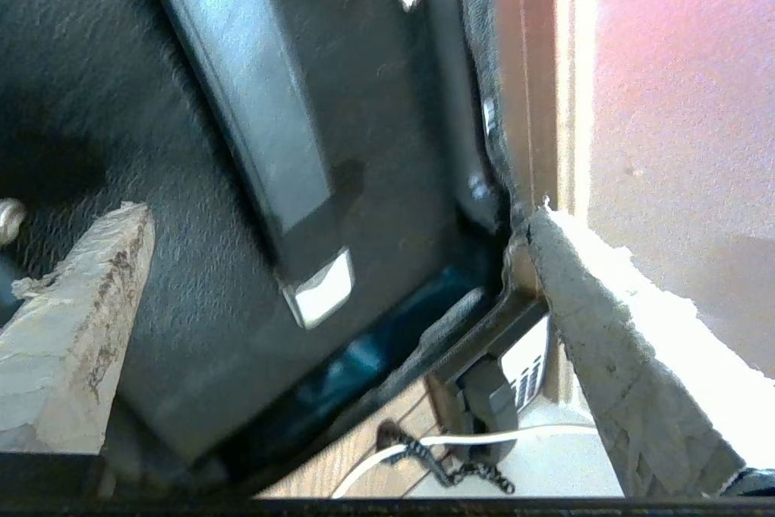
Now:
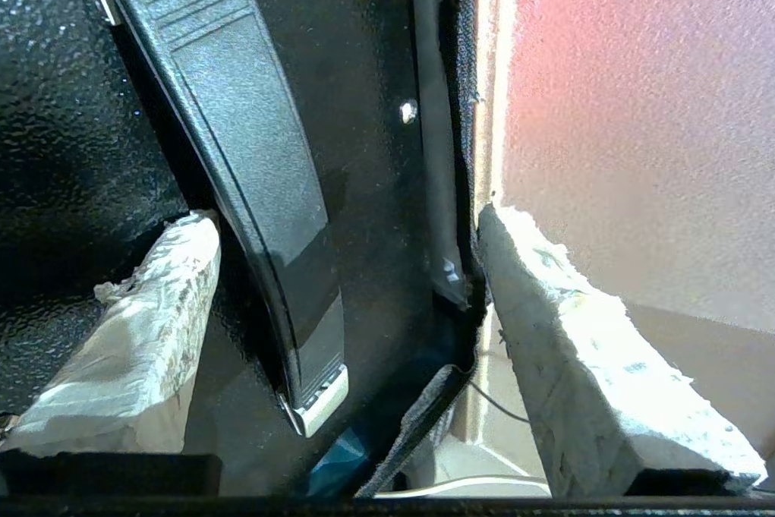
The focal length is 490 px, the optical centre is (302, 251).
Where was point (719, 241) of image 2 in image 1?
[714, 129]
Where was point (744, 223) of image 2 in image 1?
[736, 106]
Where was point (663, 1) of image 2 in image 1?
out of view
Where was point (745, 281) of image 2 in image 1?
[747, 168]
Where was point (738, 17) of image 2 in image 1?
out of view
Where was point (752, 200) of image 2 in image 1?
[740, 79]
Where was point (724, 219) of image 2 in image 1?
[715, 105]
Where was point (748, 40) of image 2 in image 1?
out of view
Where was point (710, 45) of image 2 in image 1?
out of view
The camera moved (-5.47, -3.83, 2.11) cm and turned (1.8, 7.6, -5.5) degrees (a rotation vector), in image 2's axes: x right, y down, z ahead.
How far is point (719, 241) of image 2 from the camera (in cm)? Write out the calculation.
Same point in image 1: (714, 129)
Lens distortion: small
Without the rotation = (714, 129) rotated by (-1.8, -7.6, 5.5) degrees = (620, 189)
Shift in x = 620 - 719 = -99 px
Pixels from centre = 620 - 302 = 318 px
Depth = (focal length * move right - pixels from centre * move ahead) / shift = (490 * (-5.47) - 318 * 2.11) / (-99) = (-2680.3 - 670.98) / (-99) = -3351.28 / (-99) = 33.9 cm
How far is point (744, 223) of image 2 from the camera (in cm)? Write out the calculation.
Same point in image 1: (736, 106)
Lens distortion: small
Without the rotation = (736, 106) rotated by (-1.8, -7.6, 5.5) degrees = (639, 171)
Shift in x = 639 - 744 = -105 px
Pixels from centre = 639 - 302 = 337 px
Depth = (focal length * move right - pixels from centre * move ahead) / shift = (490 * (-5.47) - 337 * 2.11) / (-105) = (-2680.3 - 711.07) / (-105) = -3391.37 / (-105) = 32.3 cm
